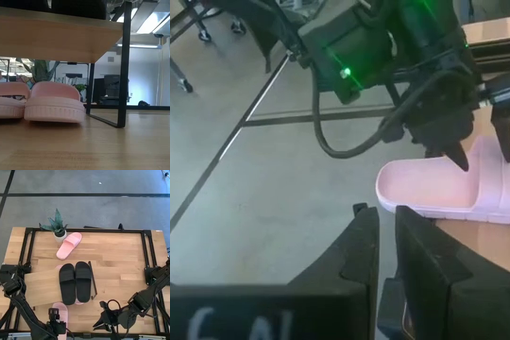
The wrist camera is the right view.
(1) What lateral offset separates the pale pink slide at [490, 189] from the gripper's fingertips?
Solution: right 13.2 cm
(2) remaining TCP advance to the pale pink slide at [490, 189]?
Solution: 21.2 cm
